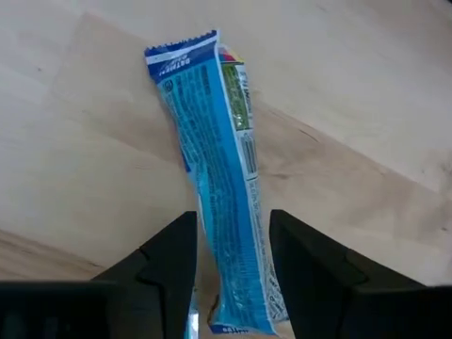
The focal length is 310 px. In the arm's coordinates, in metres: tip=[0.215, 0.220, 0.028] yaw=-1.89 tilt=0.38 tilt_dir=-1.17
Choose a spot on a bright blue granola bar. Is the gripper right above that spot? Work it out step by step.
Bright blue granola bar: pixel (220, 169)
Going straight down, the gripper lands at: (220, 214)
Error right in the picture ~ 0.000 m
Error up in the picture ~ 0.018 m
Picture right, in the arm's axes = (cos(yaw), sin(yaw)) = (cos(-1.89), sin(-1.89)) = (-0.314, -0.949)
Picture up, in the arm's axes = (-sin(yaw), cos(yaw)) = (0.949, -0.314)
Move = error right * picture right + error up * picture up = 0.000 * (-0.314, -0.949) + 0.018 * (0.949, -0.314) = (0.017, -0.006) m
Goal = tip + move = (0.215, 0.220) + (0.017, -0.006) = (0.232, 0.214) m
Distance to move = sqrt(0.017**2 + (-0.006)**2) = 0.018 m
Lined up (within 0.02 m)? 0.018 < 0.02, so yes
